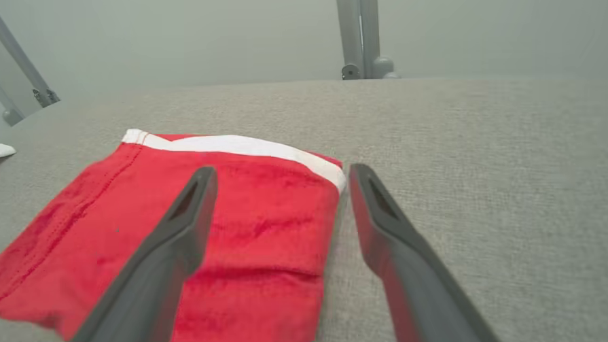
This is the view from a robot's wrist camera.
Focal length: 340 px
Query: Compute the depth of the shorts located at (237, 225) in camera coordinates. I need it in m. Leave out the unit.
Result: 0.18
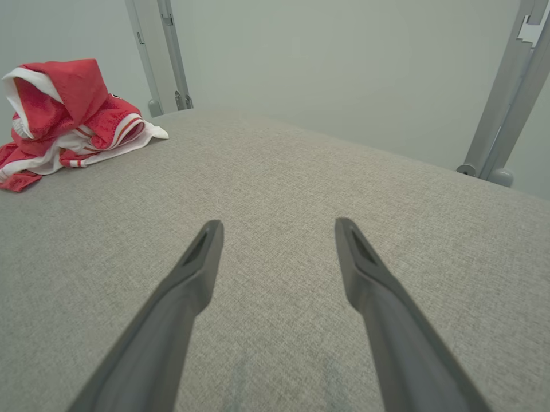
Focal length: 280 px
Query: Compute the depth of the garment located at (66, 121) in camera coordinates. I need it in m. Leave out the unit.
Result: 0.33
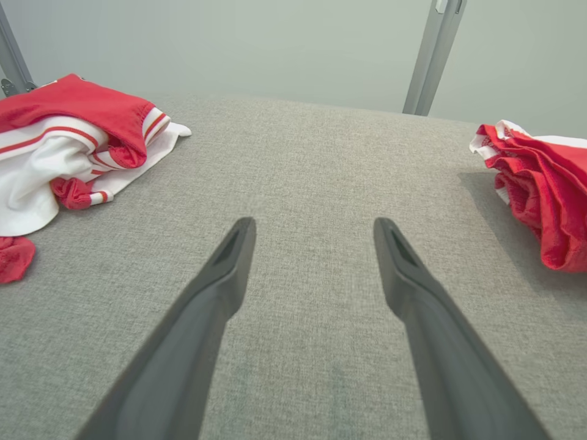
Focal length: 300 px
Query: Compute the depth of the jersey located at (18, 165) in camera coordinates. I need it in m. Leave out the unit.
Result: 0.21
